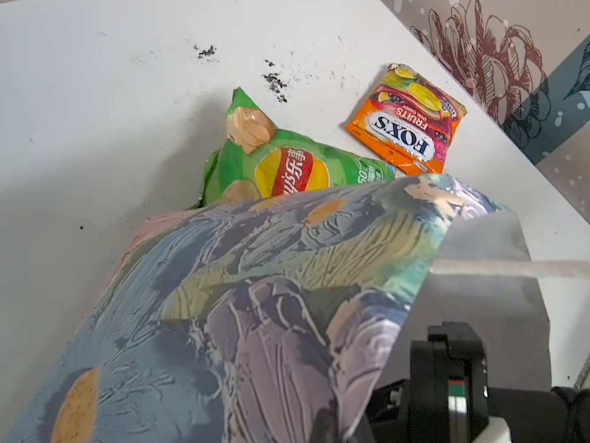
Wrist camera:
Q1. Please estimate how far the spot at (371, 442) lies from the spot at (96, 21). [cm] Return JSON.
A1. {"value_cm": 54.5}

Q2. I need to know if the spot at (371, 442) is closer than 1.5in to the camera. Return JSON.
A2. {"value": false}

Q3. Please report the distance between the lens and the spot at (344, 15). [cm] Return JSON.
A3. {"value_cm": 62.5}

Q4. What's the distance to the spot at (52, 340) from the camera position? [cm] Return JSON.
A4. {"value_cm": 35.0}

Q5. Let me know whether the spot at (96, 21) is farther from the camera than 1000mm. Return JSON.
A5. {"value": false}

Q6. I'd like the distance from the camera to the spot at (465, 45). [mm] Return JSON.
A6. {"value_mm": 653}

